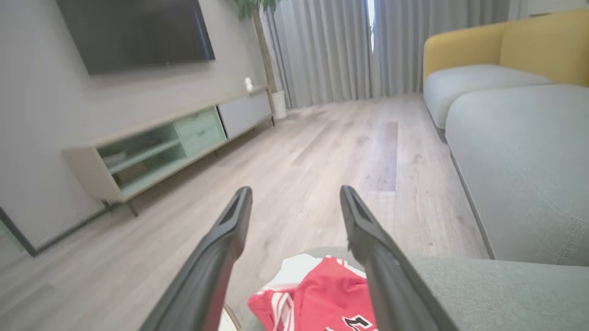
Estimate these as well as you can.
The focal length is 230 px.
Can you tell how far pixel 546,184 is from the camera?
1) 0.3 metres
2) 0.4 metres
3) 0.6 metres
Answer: 2) 0.4 metres
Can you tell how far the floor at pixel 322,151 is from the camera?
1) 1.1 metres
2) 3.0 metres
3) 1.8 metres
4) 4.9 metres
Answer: 3) 1.8 metres
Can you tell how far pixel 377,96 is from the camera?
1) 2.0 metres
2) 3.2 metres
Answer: 2) 3.2 metres
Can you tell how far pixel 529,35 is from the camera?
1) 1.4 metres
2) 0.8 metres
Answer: 1) 1.4 metres
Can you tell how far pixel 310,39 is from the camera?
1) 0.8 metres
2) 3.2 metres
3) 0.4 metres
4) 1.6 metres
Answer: 2) 3.2 metres
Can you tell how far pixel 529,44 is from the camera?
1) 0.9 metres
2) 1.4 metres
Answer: 2) 1.4 metres
